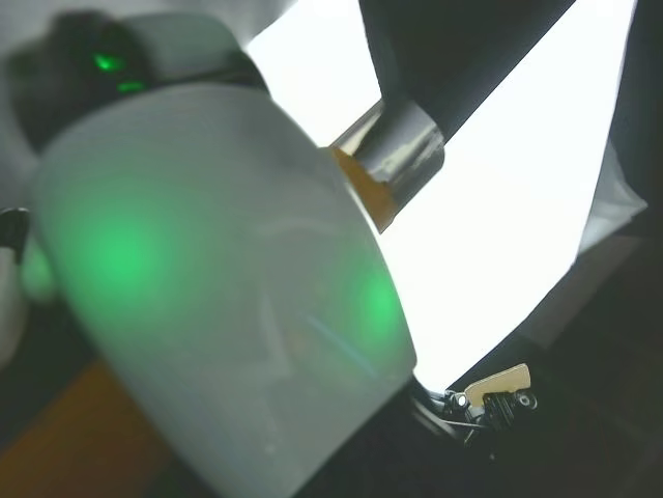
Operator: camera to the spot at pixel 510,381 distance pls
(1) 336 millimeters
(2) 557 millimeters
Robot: (1)
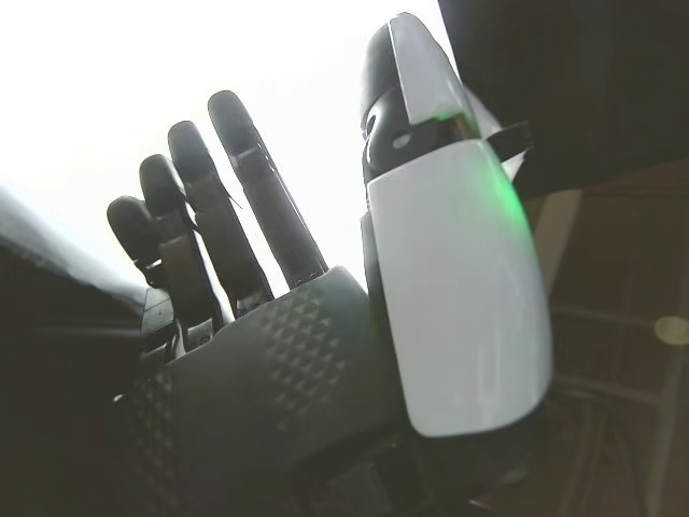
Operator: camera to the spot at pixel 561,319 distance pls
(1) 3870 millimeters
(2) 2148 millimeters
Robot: (2)
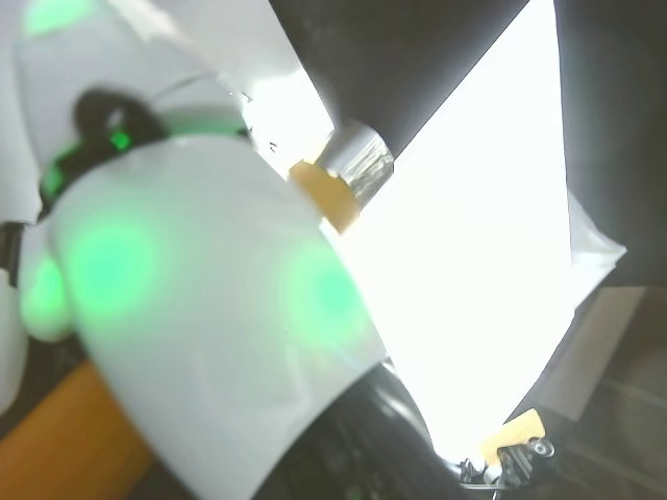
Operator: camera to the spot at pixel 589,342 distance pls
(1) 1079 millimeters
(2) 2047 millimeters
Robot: (2)
